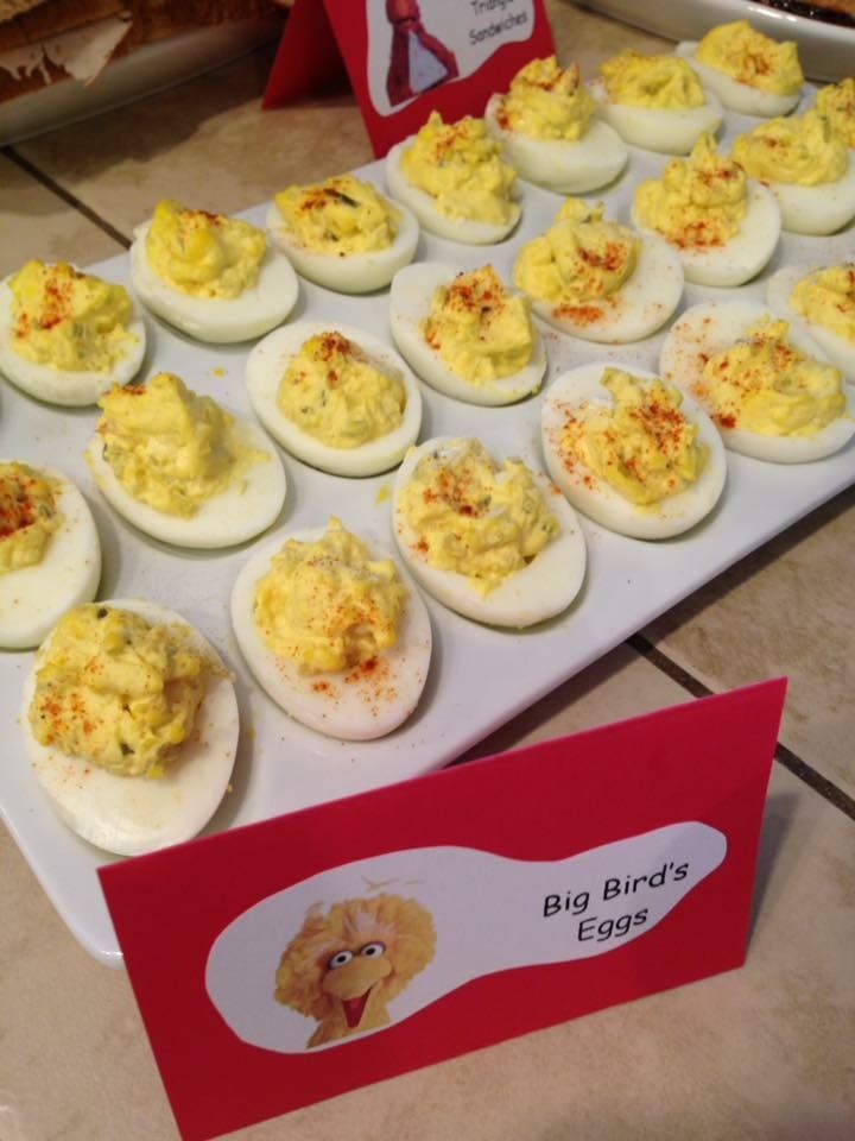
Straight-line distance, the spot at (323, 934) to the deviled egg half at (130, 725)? 0.062 metres
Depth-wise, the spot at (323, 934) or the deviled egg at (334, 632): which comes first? the spot at (323, 934)
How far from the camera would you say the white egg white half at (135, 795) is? 0.346 metres
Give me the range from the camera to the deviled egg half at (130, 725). 0.339 metres
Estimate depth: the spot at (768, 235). 0.488 metres
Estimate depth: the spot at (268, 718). 0.373 metres
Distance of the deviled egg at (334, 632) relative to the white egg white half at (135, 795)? 0.055 metres
